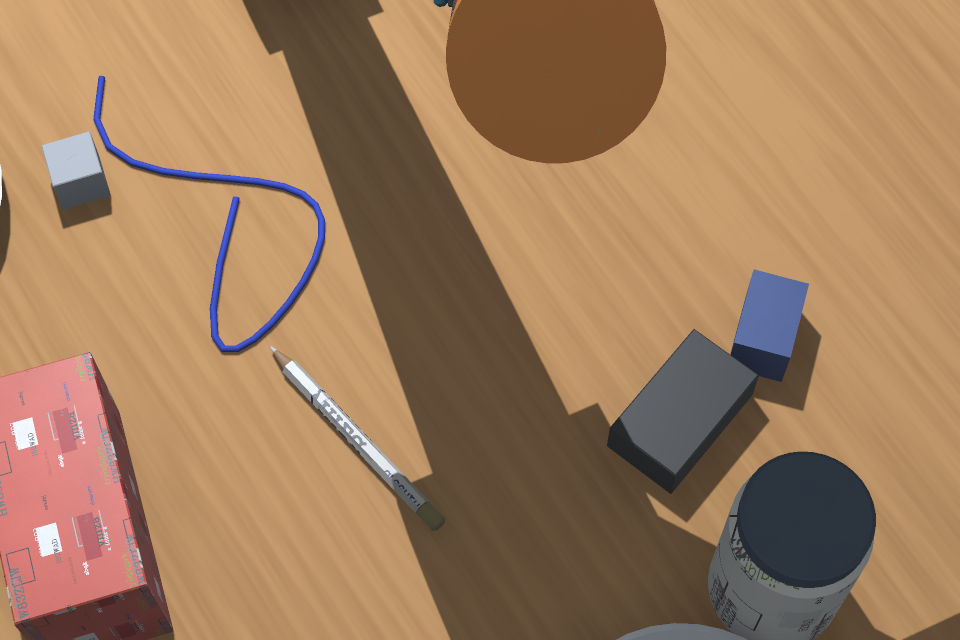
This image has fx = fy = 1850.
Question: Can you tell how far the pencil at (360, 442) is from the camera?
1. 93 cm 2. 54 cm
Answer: 1

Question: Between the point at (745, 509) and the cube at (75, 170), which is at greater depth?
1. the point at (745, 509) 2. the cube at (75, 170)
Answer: 2

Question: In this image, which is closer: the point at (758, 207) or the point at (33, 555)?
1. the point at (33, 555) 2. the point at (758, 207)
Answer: 1

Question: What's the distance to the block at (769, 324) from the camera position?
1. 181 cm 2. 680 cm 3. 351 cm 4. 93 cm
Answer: 4

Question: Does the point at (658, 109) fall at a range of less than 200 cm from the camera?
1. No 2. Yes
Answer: 2

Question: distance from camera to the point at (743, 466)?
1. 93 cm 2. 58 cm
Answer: 1

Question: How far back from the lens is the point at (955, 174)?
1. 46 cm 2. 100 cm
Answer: 2

